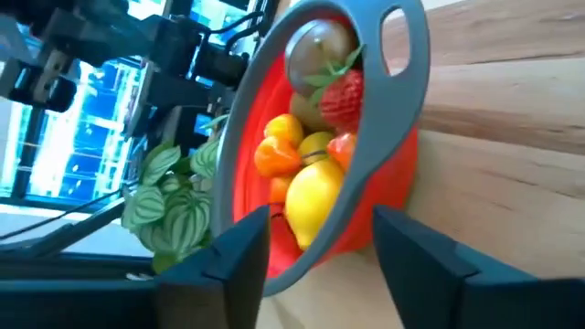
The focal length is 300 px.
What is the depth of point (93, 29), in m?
0.27
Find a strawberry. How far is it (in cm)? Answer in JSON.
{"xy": [338, 96], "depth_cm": 14.4}
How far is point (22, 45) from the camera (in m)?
0.25
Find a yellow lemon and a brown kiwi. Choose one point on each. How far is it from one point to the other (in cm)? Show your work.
Yellow lemon: pixel (315, 185), depth ~ 16.7 cm
Brown kiwi: pixel (324, 41), depth ~ 17.0 cm
Gap in the image plane ~ 8.3 cm
Depth gap = 17.0 - 16.7 = 0.3 cm
Distance = sqrt(gap in the image plane**2 + depth gap**2) = sqrt(8.3**2 + 0.3**2) = 8.3 cm
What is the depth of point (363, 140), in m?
0.12
